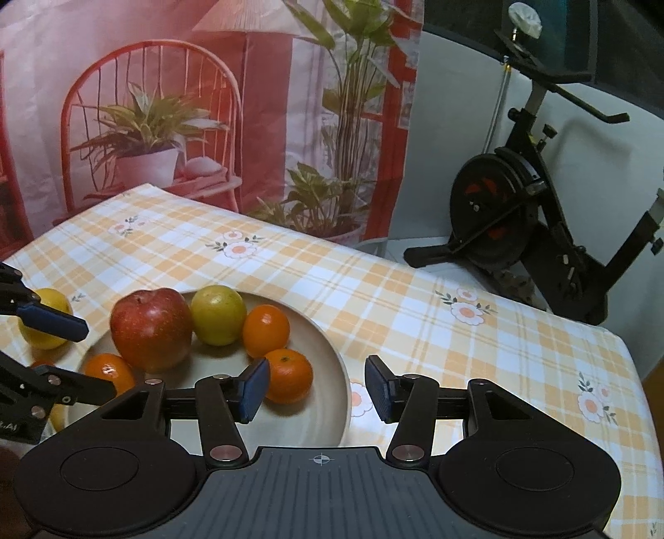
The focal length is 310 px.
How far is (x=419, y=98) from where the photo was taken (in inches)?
41.89

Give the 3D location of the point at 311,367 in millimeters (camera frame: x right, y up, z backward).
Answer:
(-5, -55, -216)

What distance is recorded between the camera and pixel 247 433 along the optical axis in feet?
0.591

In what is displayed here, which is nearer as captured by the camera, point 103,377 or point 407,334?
point 103,377

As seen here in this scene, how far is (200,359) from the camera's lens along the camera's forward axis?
0.222 meters

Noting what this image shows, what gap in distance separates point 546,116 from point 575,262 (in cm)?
75.6

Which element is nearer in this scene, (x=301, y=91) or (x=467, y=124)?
(x=301, y=91)

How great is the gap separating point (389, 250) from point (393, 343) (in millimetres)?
1119

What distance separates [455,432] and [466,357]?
3.15 inches

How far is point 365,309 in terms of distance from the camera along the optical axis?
0.291 metres

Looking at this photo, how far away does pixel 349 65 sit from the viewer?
2.032 ft

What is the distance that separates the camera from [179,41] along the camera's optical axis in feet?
1.381

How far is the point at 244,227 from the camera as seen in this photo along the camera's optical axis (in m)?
0.410

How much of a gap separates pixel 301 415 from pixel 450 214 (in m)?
1.337

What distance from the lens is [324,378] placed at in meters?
0.207

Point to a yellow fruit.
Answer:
[41,338]

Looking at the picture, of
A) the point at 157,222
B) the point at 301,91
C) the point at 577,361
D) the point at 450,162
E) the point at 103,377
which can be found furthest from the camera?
the point at 450,162

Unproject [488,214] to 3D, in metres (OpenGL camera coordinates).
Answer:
(0.671, 0.294, -1.060)

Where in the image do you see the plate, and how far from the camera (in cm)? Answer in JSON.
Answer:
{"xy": [332, 365], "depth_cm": 20.7}
